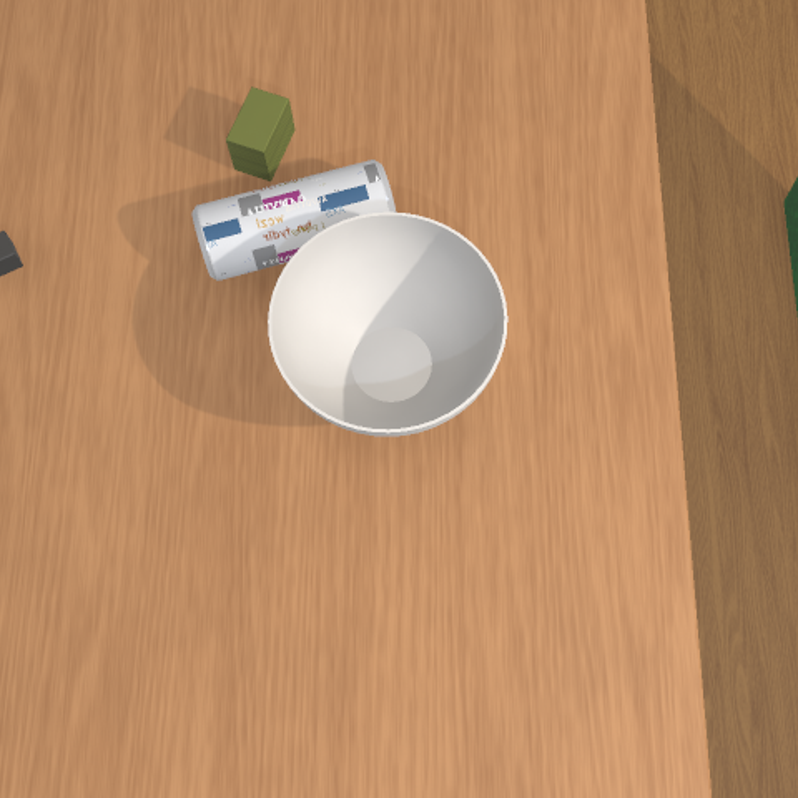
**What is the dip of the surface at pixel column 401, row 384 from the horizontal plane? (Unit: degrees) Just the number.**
0

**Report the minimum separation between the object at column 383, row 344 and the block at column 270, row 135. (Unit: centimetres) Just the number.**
10

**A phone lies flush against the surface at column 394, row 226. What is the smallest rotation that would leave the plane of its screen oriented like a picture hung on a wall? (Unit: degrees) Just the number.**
12

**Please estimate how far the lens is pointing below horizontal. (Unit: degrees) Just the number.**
70

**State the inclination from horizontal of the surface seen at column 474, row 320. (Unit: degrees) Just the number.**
58

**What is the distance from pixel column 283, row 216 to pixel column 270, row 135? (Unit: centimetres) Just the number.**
7

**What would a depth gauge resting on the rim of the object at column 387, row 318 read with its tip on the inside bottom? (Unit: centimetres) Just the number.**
8

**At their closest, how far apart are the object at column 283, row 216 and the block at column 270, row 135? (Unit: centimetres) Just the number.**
2

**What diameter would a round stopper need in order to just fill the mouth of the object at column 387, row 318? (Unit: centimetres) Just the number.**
15

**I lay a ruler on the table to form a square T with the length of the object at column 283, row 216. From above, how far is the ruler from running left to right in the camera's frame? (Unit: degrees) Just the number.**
78

